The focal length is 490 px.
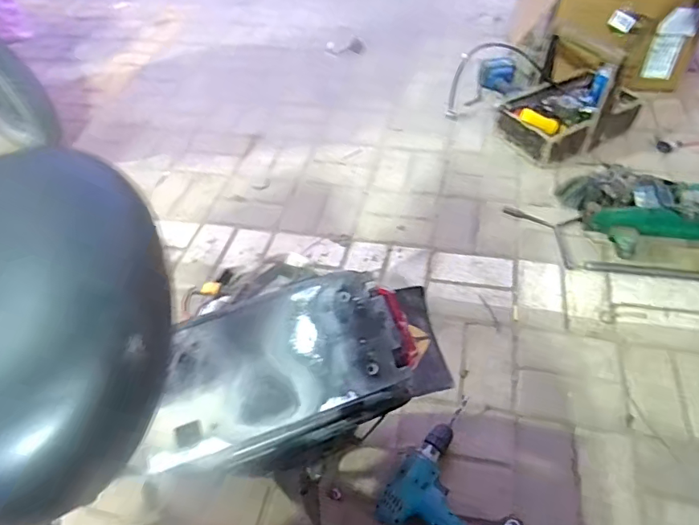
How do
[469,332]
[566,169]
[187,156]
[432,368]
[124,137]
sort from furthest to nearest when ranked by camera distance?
[124,137]
[187,156]
[566,169]
[469,332]
[432,368]

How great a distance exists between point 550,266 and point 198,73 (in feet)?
4.625

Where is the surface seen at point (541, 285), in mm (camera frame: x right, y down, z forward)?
(425, 52, 1055)

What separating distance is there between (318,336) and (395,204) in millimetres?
830

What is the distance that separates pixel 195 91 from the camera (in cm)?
174.4

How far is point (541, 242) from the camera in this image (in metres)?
1.147

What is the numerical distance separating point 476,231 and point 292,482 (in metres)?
0.717

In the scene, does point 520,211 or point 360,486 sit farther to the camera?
point 520,211

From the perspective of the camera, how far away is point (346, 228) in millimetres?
1240

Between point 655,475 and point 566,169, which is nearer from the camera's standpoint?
point 655,475

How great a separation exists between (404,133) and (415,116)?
0.124 metres

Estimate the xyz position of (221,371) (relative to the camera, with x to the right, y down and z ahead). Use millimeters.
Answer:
(-128, 110, 491)

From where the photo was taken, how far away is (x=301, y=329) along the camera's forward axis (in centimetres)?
50.6

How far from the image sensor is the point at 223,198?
1.356m

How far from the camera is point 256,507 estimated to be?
80.1 centimetres

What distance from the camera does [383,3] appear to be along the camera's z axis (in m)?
2.171

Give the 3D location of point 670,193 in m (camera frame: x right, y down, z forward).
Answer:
(0.713, -0.153, 1.059)

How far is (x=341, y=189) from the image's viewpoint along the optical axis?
52.51 inches

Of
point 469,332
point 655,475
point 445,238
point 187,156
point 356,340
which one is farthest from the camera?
point 187,156

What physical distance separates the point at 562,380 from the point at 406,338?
56.1 centimetres

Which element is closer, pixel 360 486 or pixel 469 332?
pixel 360 486

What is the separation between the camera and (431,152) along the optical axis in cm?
140.9

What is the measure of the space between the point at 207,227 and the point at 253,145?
0.335 metres
